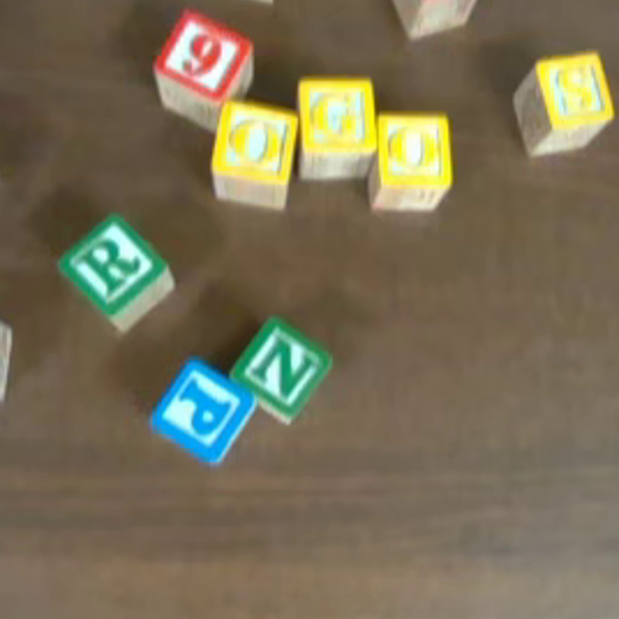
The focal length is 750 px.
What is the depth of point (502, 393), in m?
0.34
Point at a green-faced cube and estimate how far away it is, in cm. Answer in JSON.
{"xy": [282, 366], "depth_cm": 29.4}
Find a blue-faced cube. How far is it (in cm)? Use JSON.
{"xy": [206, 409], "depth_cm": 28.7}
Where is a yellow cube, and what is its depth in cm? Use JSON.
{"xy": [412, 179], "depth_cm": 30.9}
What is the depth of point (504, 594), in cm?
33.0
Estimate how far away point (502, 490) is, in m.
0.34
